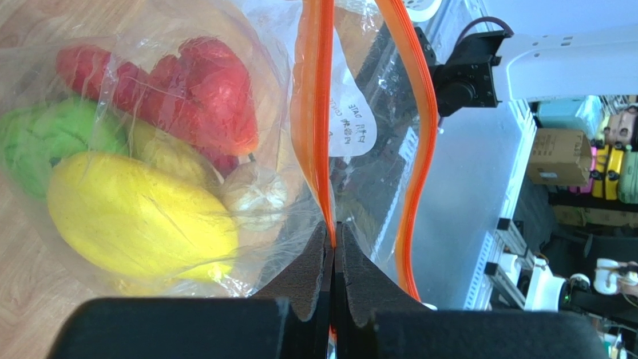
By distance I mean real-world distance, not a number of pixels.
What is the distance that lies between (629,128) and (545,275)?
3349 millimetres

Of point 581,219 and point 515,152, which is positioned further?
point 581,219

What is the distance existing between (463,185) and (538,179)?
3.126 metres

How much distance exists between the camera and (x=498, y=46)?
41.3cm

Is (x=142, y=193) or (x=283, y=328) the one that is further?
(x=142, y=193)

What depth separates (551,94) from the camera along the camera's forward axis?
38.3 cm

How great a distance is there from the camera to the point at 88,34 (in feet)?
0.902

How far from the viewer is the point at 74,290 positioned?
278mm

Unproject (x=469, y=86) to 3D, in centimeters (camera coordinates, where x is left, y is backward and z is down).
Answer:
(-17.5, -42.4, -10.7)

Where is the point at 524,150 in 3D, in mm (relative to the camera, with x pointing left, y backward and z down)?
(-523, -917, -73)

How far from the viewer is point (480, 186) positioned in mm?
751

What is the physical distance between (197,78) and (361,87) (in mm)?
265

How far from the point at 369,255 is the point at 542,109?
3185 mm

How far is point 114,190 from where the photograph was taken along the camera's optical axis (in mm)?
226

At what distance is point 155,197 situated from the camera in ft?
0.757

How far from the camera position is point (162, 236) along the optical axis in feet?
0.767

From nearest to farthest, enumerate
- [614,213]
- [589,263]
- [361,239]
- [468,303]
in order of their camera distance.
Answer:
[361,239], [468,303], [589,263], [614,213]

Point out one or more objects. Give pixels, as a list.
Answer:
- orange-red zipper strip [320, 106]
